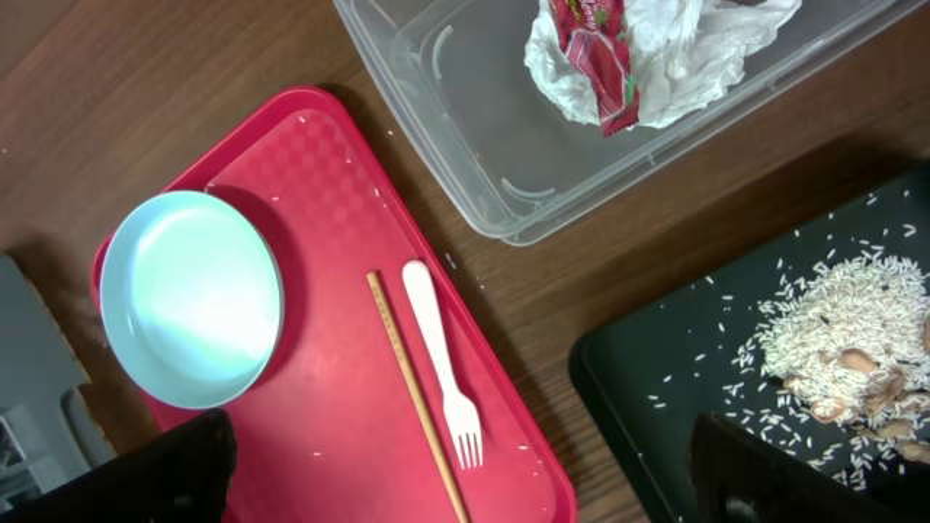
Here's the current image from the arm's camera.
the red wrapper horizontal side vs hand = right
the white fork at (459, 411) forward offset from the jaw tips along the approach axis (centimeters) = 20.5
hand lateral shift for the chopstick (centimeters) = left: 7.1
the red wrapper depth from viewpoint (centimeters) = 29.4
